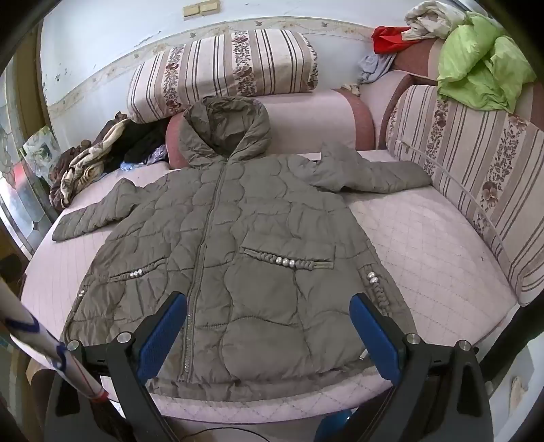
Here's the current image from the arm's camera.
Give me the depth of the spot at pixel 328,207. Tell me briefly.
Maybe 0.362m.
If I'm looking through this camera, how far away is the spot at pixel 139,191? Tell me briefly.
Roughly 0.496m.
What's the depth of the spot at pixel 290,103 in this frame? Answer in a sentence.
The depth is 0.646m.
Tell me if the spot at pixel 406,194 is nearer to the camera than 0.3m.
nope
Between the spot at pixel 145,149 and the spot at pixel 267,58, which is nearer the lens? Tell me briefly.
The spot at pixel 267,58, I think.
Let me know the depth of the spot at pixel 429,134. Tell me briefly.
Around 0.451m.
